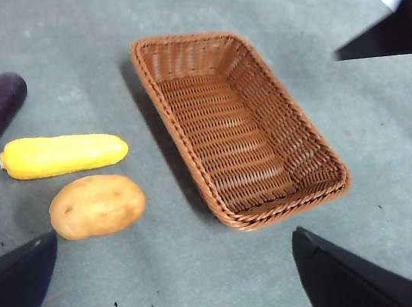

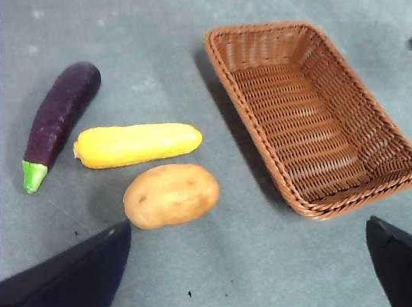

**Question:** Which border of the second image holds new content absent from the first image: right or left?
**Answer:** Left.

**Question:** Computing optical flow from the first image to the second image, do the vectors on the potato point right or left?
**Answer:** Right.

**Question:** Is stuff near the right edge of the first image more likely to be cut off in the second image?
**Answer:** Yes.

